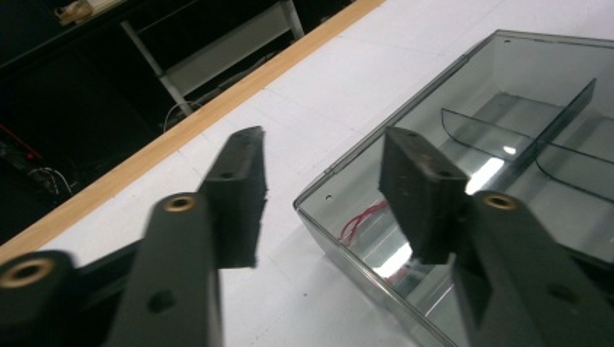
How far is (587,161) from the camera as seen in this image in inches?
6.95

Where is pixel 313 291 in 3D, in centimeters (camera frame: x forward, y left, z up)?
(18.2, -0.3, -6.8)

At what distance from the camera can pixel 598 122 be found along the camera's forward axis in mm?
191

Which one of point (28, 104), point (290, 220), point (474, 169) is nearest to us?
point (474, 169)

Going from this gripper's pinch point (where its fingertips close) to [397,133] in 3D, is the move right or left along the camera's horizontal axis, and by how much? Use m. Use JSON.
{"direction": "right", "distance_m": 0.026}

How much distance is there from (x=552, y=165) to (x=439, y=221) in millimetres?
145

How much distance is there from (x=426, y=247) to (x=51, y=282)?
0.275 ft

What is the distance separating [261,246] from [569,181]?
0.188 metres

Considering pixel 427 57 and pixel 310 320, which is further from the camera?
pixel 427 57

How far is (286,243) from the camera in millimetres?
211

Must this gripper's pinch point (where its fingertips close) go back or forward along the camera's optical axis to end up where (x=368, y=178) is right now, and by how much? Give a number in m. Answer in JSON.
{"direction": "forward", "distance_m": 0.087}

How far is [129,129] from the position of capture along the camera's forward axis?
4.915 feet

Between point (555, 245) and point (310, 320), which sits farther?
point (310, 320)

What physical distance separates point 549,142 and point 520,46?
0.066 m

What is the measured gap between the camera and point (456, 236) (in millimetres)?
84

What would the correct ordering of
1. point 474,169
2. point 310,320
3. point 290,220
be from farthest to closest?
point 290,220
point 474,169
point 310,320

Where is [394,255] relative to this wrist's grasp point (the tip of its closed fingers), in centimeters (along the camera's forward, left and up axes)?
(7.0, -4.5, -5.1)

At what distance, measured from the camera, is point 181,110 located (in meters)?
1.585

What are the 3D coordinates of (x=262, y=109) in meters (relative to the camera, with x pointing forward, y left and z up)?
(0.341, 0.049, 0.071)

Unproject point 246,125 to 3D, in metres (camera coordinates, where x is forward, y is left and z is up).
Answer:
(0.329, 0.064, 0.051)

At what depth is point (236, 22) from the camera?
1.601m

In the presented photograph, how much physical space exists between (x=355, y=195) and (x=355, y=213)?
1.4 centimetres

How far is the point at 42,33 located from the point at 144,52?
0.393m

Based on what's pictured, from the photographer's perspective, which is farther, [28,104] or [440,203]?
[28,104]

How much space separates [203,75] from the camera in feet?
5.263

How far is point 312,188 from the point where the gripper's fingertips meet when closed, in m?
0.064

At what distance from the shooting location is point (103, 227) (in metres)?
0.291
